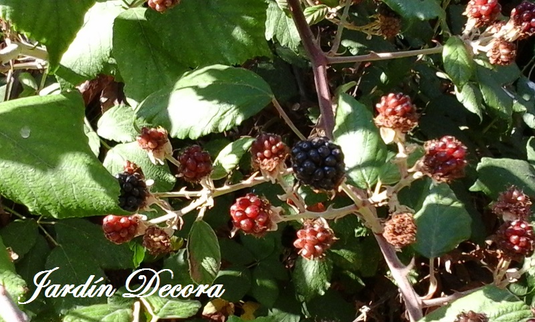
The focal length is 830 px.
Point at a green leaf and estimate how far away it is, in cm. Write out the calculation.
Position in the image: (205, 101)
Edge pixels: (137, 117), (268, 88)
Apparent size = sqrt((268 - 137)**2 + (117 - 88)**2) = 134 px
Actual size ~ 4.4 cm
Distance = focal length * actual size / apparent size = 830 * 4.4 / 134 = 27.3 cm
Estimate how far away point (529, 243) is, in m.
0.277
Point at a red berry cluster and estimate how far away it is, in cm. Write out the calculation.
Position in the image: (444, 158)
Edge pixels: (424, 173), (463, 144)
Apparent size = sqrt((463 - 424)**2 + (173 - 144)**2) = 49 px
Actual size ~ 1.5 cm
Distance = focal length * actual size / apparent size = 830 * 1.5 / 49 = 25.4 cm
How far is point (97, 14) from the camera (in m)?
0.321
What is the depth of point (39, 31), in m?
0.235
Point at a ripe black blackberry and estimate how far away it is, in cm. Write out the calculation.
Position in the image: (318, 163)
Edge pixels: (294, 145), (342, 181)
Apparent size = sqrt((342 - 294)**2 + (181 - 145)**2) = 60 px
Actual size ~ 1.8 cm
Distance = focal length * actual size / apparent size = 830 * 1.8 / 60 = 24.9 cm
